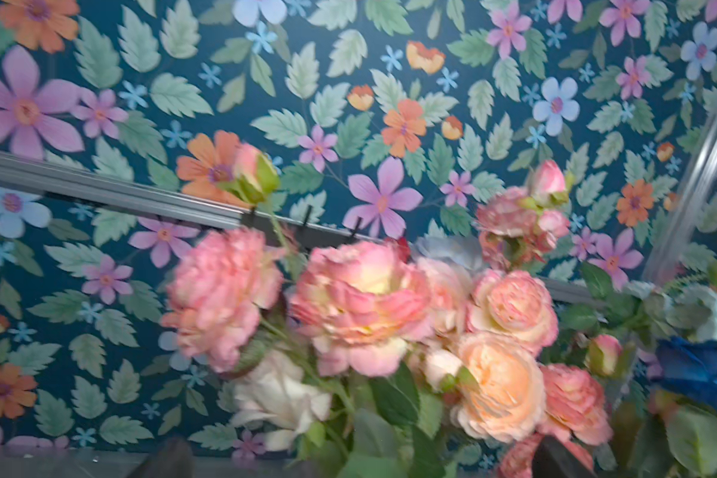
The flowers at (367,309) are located 0.092 m from the end effector's fingertips.
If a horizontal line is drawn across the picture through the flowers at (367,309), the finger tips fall below it.
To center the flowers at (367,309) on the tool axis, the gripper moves 0.001 m left and 0.027 m down.
